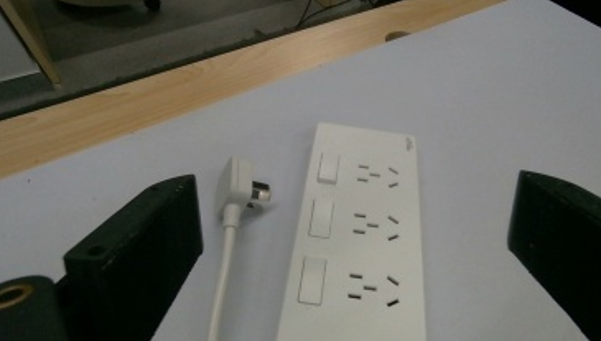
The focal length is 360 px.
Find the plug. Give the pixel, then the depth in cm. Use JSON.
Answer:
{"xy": [241, 186], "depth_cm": 24.9}

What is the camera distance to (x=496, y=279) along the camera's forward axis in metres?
0.248

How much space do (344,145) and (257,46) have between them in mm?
226

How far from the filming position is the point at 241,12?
5.440 feet

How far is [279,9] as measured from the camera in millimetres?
1693

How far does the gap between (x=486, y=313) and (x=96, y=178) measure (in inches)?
12.05

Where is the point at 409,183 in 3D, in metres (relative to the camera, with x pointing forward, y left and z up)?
(0.267, -0.082, -0.010)

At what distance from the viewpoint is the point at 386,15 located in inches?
19.89

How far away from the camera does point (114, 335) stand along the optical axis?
6.5 cm

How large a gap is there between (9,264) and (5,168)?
0.114m

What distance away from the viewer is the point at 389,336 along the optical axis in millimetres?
201

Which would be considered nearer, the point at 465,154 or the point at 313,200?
the point at 313,200

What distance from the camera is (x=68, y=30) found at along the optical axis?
59.81 inches

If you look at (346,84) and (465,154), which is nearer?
(465,154)

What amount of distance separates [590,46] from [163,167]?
1.742 ft

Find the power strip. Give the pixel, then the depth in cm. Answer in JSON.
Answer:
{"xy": [356, 251], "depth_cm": 23.2}

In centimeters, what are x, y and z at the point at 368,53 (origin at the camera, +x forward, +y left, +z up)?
(40.9, -7.8, 13.5)

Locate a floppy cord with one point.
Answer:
[219, 300]

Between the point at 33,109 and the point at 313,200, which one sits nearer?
the point at 313,200

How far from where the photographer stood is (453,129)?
33.9 centimetres
